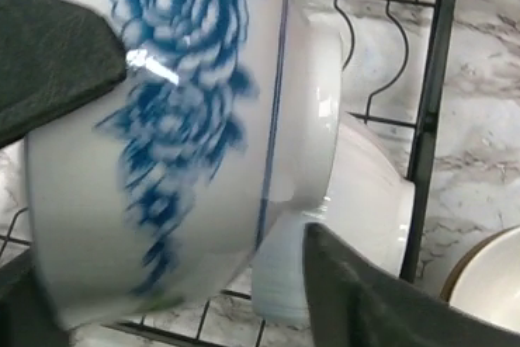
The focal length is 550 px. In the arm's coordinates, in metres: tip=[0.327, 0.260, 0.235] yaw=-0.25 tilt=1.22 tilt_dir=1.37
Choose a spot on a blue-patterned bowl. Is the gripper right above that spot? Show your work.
Blue-patterned bowl: at (160, 183)
Where the gripper would land: (197, 237)
Offset right in the image ≈ 0.004 m
Offset up in the image ≈ -0.004 m
Image right, in the arm's axes = (cos(yaw), sin(yaw)) = (cos(-0.25), sin(-0.25)) = (0.969, -0.247)
Image up, in the arm's axes = (-sin(yaw), cos(yaw)) = (0.247, 0.969)
Move = offset right × image right + offset up × image up = 0.004 × (0.969, -0.247) + (-0.004) × (0.247, 0.969) = (0.003, -0.005) m
New position = tip + move = (0.327, 0.260) + (0.003, -0.005) = (0.330, 0.255) m
Length of the move = √(0.003² + (-0.005)²) = 0.006 m
Lined up (within 0.02 m)? 0.006 < 0.02, so yes
